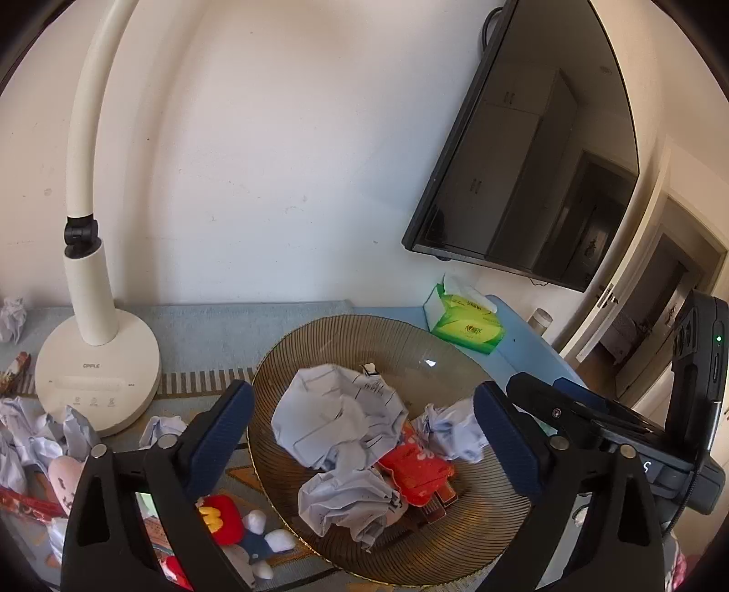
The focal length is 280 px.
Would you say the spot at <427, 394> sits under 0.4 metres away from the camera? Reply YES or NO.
YES
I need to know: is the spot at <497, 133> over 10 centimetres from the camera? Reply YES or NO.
YES
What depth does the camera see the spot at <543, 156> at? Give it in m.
0.272 metres
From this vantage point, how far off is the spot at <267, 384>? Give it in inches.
7.9 inches
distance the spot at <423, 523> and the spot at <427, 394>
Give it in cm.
15.7 centimetres
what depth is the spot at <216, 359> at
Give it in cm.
26.6 centimetres
